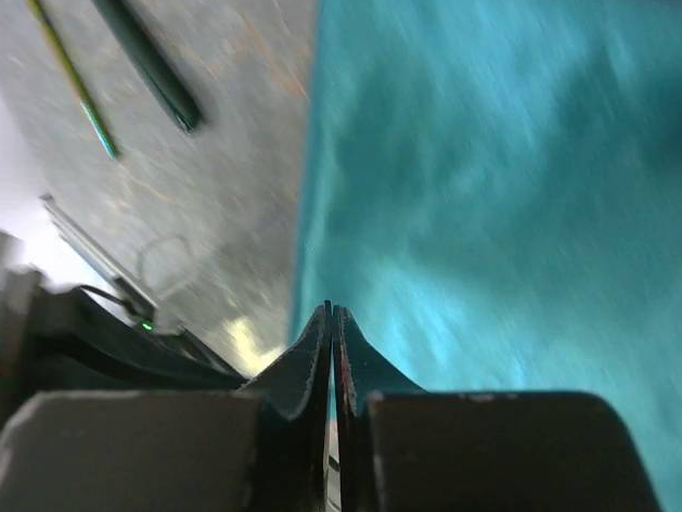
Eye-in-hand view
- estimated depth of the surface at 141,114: 256mm
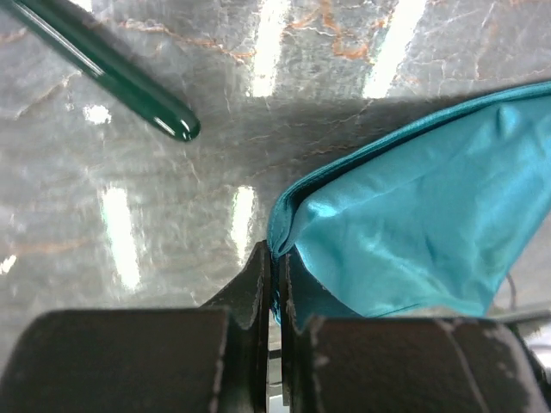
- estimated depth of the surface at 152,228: 187mm
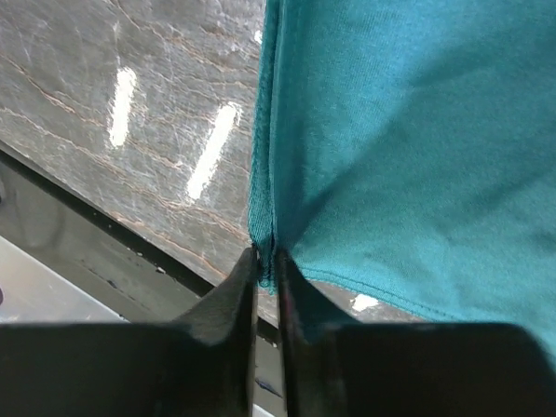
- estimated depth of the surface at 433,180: 131mm
